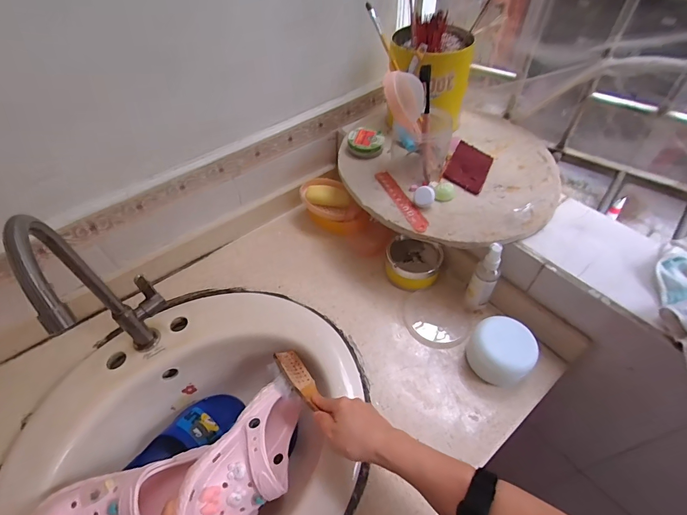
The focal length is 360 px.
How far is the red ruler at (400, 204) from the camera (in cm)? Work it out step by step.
Endpoints: (379, 172), (425, 231)
Physical size ≈ 12.4 cm
Size in pixels = sqrt((425 - 379)^2 + (231 - 172)^2) = 75 px
Distance = focal length * physical size / size in pixels = 360 * 12.4 / 75 = 59.5 cm
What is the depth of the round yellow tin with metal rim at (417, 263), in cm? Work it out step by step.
Endpoints: (385, 262), (442, 262)
Physical size ≈ 10.3 cm
Size in pixels = 442 - 385 = 57 px
Distance = focal length * physical size / size in pixels = 360 * 10.3 / 57 = 65.1 cm
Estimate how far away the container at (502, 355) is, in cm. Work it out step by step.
Endpoints: (465, 351), (539, 351)
Physical size ≈ 11.2 cm
Size in pixels = 539 - 465 = 74 px
Distance = focal length * physical size / size in pixels = 360 * 11.2 / 74 = 54.5 cm
